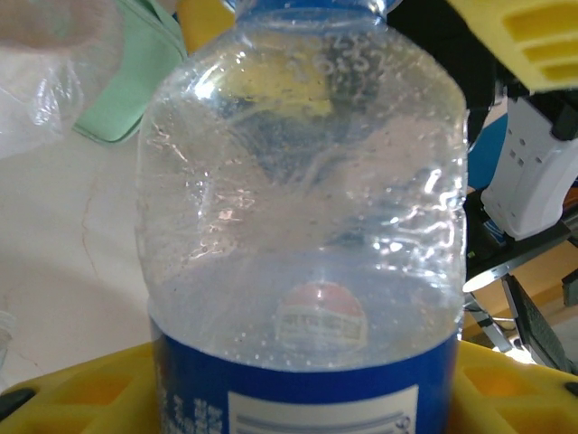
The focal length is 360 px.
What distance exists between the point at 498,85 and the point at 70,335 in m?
0.447

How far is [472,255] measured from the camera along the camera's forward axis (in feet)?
1.376

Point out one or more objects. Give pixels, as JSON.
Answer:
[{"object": "clear blue-labelled plastic bottle", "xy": [307, 226]}]

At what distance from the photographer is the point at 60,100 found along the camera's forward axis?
0.172m

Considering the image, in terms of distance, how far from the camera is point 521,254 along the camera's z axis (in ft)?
1.318

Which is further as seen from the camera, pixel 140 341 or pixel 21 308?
pixel 140 341

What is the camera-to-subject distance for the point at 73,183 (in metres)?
0.510

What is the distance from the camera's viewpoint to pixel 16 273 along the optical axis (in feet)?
1.249

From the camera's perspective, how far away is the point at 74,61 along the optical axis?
0.561ft

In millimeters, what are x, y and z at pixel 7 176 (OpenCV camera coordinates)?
(-350, -49, 437)

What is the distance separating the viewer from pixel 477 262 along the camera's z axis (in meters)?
0.415

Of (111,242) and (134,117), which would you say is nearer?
(111,242)

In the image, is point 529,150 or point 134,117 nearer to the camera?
point 529,150

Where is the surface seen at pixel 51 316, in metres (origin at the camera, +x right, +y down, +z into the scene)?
(-0.260, 0.108, 0.383)

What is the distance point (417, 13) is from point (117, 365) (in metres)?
0.141

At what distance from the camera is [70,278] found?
1.392 ft

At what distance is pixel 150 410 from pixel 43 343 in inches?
15.29

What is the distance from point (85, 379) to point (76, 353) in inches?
15.11
